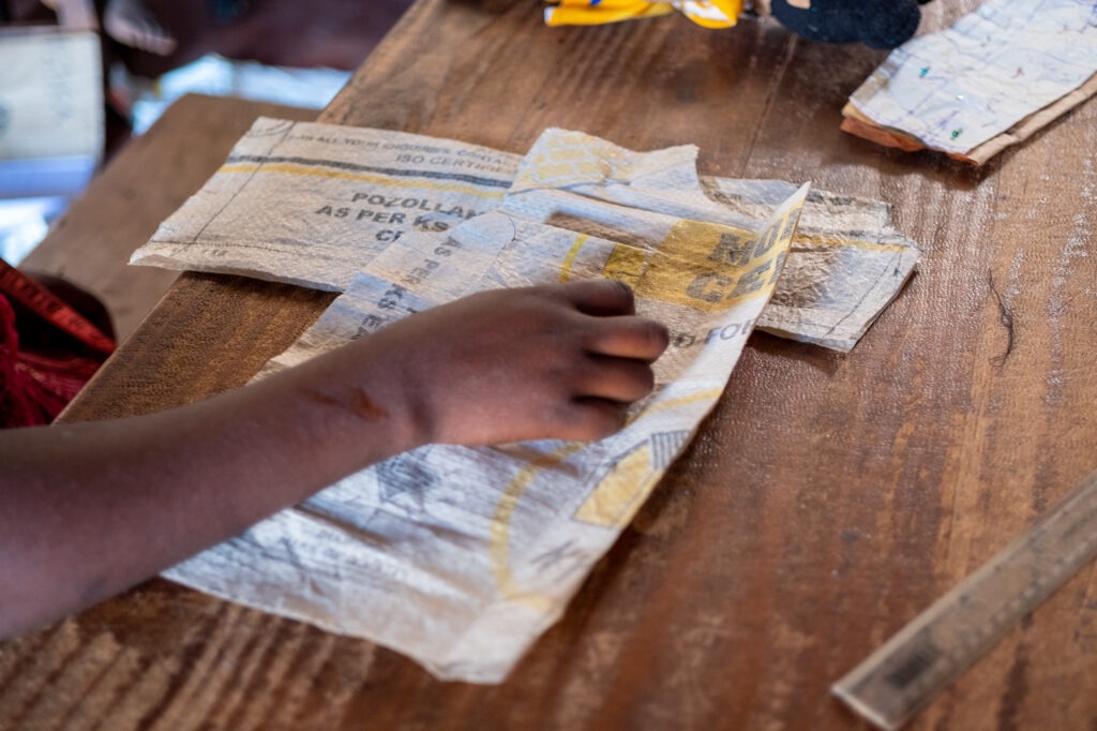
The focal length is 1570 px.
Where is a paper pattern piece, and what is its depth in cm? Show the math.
Pixel: (449, 184)
Edge pixels: (169, 218), (915, 256)
Size in pixels = √((915 - 169)² + (256 - 218)²) = 747 px
Physical size ≈ 34.0 cm
Depth = focal length × physical size / size in pixels = 1570 × 34.0 / 747 = 71.5 cm
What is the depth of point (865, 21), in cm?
79.5
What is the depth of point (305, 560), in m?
0.562
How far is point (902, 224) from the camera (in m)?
0.705
